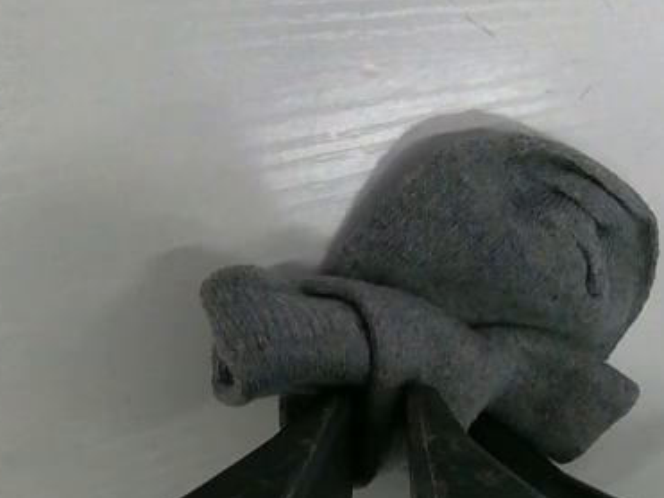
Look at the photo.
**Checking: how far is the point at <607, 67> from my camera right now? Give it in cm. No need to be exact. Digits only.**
15

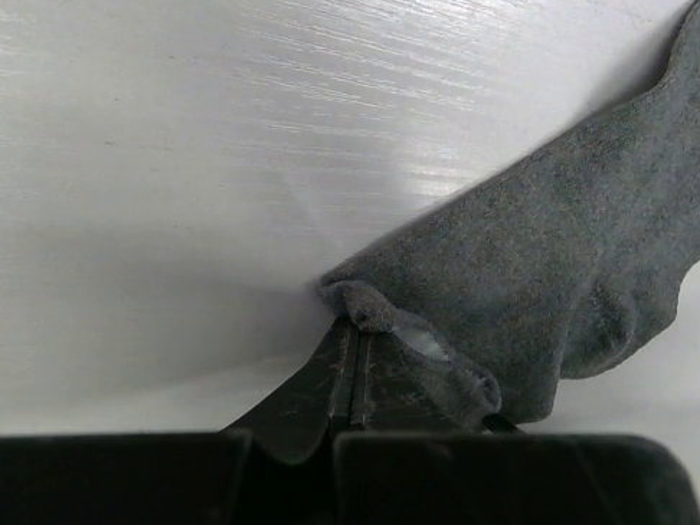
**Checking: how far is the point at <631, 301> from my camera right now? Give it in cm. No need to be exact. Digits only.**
18

